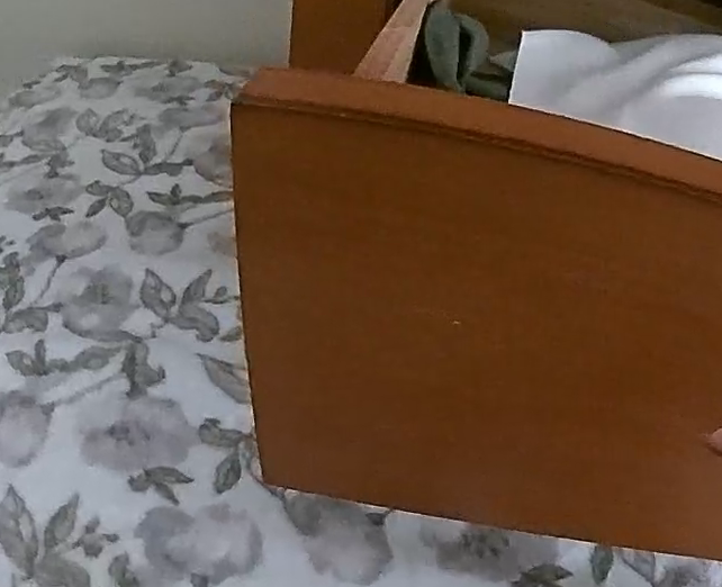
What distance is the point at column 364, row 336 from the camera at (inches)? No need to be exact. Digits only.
7

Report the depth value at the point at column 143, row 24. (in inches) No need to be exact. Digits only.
30

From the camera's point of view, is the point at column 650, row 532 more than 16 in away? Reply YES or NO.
NO.

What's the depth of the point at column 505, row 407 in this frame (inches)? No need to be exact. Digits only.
8

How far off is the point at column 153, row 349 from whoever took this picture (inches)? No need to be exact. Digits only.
18

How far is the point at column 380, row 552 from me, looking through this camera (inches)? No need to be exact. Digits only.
14

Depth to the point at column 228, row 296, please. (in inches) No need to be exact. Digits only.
19

